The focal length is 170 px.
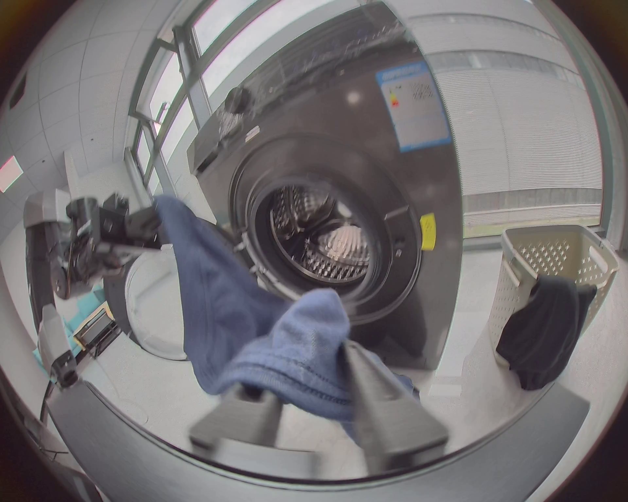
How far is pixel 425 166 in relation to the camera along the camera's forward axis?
18.1 centimetres

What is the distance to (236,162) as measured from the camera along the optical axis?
32.0 cm

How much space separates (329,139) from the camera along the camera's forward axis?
0.726ft

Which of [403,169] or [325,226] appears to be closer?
[403,169]

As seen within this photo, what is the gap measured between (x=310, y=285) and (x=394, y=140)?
0.40m

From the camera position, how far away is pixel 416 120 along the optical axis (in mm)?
156

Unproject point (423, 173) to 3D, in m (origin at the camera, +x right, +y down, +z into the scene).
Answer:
(0.142, -0.102, 0.187)

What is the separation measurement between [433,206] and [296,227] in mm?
588

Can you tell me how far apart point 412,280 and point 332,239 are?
420 mm

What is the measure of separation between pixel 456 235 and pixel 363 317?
0.28m

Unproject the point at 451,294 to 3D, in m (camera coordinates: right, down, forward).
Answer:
(0.245, 0.080, 0.248)

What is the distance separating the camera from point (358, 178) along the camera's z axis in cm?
24.0

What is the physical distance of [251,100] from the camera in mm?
223

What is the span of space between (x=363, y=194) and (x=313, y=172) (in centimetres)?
9.1

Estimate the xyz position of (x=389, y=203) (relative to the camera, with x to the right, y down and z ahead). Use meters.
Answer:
(0.111, -0.071, 0.235)

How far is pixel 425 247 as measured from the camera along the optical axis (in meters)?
0.23

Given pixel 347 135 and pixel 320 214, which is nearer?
pixel 347 135

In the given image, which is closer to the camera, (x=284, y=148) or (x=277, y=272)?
(x=284, y=148)

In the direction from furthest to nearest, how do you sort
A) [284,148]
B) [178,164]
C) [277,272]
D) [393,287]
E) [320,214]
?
1. [178,164]
2. [320,214]
3. [277,272]
4. [393,287]
5. [284,148]

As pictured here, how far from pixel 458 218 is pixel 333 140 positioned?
209mm

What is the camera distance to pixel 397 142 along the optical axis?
0.599ft

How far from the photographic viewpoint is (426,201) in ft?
0.66

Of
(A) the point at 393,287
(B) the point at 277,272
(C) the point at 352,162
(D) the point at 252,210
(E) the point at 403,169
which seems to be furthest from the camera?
(B) the point at 277,272
